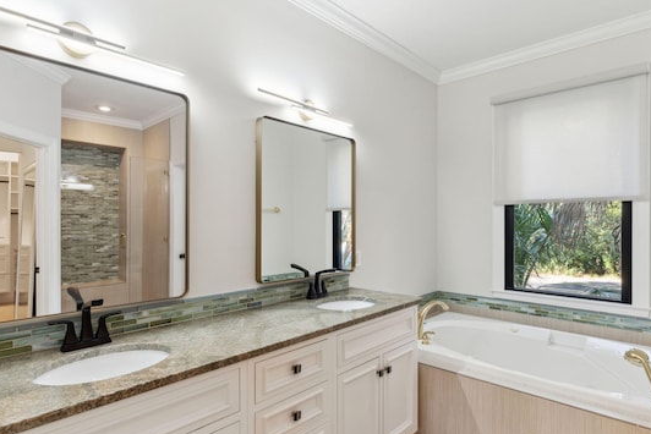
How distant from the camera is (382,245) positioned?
109 inches

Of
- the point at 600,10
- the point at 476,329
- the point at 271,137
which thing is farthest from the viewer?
the point at 476,329

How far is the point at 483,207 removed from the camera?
3134 mm

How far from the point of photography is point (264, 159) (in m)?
2.01

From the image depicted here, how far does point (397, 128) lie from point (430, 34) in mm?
664

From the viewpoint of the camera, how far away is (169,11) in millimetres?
1664

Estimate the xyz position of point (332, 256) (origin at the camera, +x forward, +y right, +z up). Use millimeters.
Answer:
(2375, 42, -246)

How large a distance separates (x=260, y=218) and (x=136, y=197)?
611mm

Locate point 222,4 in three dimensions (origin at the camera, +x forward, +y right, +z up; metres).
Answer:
(1.85, -0.49, 1.01)

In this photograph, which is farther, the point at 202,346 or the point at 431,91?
the point at 431,91

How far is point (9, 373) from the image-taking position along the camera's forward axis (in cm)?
107

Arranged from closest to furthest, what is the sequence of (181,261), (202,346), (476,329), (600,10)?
(202,346) → (181,261) → (600,10) → (476,329)

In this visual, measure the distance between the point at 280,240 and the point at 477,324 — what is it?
1.78 m

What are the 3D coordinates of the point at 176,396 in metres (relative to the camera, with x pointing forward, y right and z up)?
(1.08, -0.43, -0.52)

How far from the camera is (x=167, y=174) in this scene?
1624 mm

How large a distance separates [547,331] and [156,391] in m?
2.59

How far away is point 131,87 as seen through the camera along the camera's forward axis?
1.54 m

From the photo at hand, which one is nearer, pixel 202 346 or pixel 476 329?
pixel 202 346

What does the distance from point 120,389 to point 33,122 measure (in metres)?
0.95

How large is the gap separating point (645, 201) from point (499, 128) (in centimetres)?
108

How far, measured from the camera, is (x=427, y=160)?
10.7 ft

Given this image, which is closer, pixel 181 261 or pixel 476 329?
pixel 181 261

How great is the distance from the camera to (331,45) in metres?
2.41
